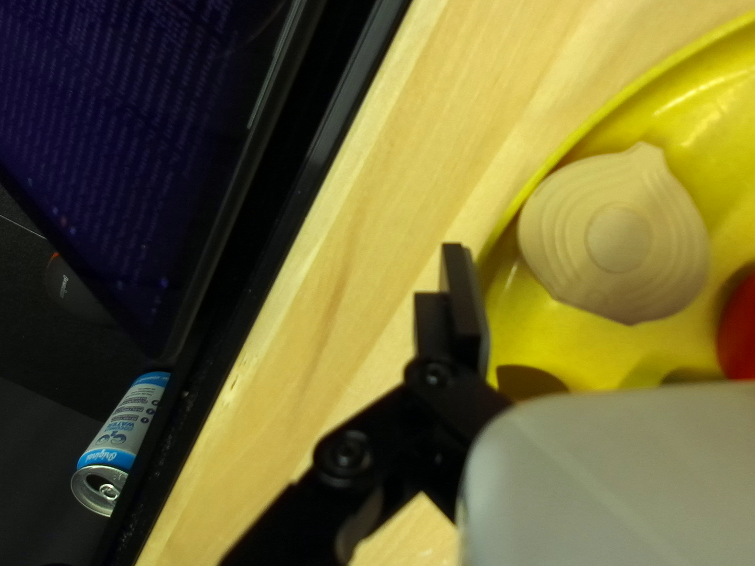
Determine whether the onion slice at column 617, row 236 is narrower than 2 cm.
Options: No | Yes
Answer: No
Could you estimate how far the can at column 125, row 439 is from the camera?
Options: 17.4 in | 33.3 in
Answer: 17.4 in
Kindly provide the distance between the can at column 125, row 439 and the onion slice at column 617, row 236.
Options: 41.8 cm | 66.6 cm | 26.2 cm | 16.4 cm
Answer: 41.8 cm
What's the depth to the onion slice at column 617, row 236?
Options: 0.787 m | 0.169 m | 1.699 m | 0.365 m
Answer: 0.169 m
